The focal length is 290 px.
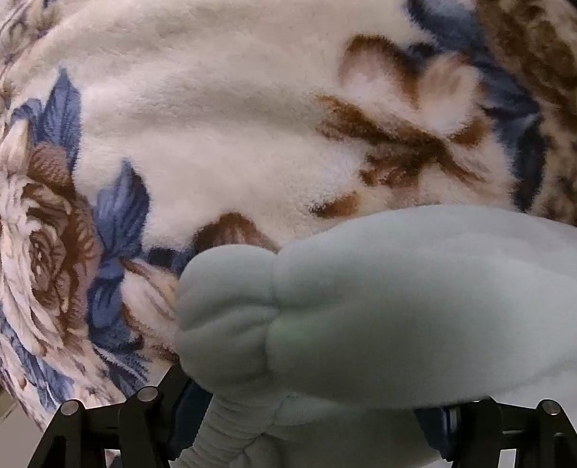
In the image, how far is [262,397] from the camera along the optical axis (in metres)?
0.082

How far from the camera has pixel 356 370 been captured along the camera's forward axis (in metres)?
0.065

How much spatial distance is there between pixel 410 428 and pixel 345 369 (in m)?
0.048

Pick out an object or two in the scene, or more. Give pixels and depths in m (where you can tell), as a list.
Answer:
- pants (406, 316): 0.063 m
- floral fleece blanket (216, 126)

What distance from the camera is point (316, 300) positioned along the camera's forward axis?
7.4 centimetres

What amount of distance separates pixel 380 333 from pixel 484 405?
37mm

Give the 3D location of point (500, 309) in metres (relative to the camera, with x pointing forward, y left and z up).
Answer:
(0.056, -0.052, -0.018)

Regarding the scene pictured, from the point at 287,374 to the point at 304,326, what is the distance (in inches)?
0.59

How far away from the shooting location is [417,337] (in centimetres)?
6.1

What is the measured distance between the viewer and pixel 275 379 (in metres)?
0.076

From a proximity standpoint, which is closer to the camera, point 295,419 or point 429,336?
point 429,336

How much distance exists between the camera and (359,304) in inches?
2.67

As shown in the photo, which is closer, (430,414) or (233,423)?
(430,414)

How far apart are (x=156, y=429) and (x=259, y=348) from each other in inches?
1.45

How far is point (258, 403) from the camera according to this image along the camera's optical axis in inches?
3.32

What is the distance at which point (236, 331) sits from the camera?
75 mm

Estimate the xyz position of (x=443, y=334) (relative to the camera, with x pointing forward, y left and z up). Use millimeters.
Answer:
(59, -37, -24)
